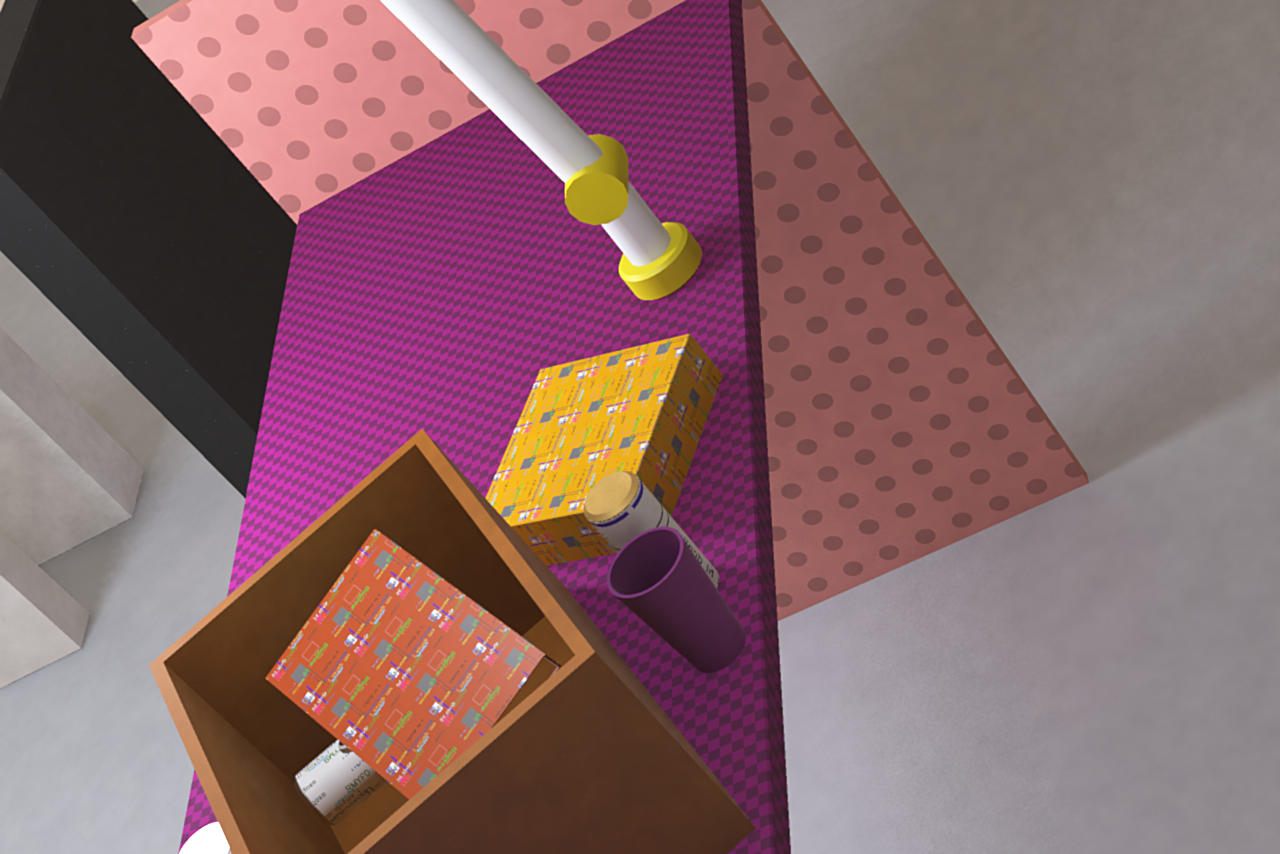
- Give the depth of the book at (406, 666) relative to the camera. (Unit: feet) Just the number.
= 6.1
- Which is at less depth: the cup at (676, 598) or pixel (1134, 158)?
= cup at (676, 598)
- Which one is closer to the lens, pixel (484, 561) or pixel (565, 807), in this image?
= pixel (565, 807)
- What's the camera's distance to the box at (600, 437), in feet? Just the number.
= 7.2
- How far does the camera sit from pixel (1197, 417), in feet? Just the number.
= 10.7
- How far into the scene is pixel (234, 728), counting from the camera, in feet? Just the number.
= 6.8
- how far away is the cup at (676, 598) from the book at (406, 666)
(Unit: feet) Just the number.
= 0.7
